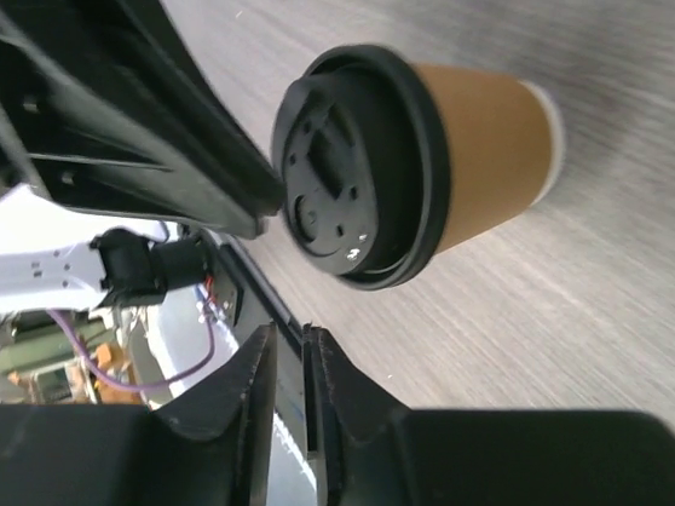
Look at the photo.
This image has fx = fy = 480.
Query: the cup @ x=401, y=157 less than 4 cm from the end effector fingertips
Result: nope
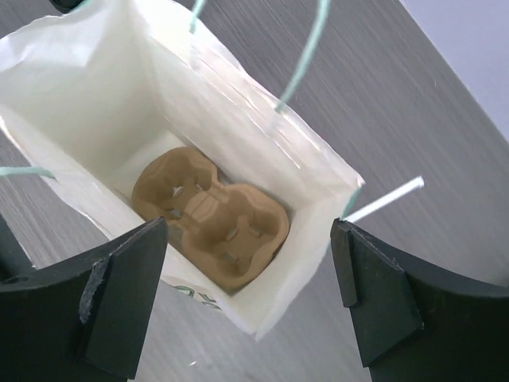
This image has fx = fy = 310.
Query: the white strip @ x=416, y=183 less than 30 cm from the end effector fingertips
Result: nope
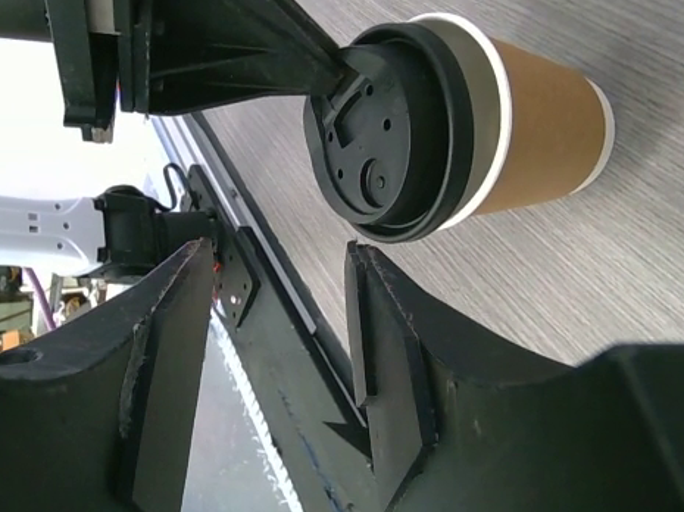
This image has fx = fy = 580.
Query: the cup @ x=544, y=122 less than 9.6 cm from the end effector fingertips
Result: nope
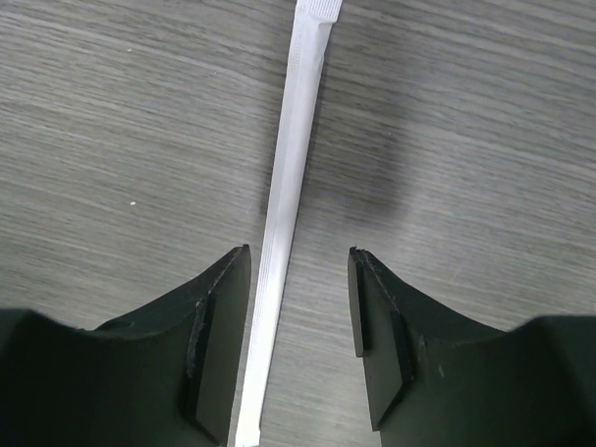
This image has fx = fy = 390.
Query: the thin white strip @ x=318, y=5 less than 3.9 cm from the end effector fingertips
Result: nope
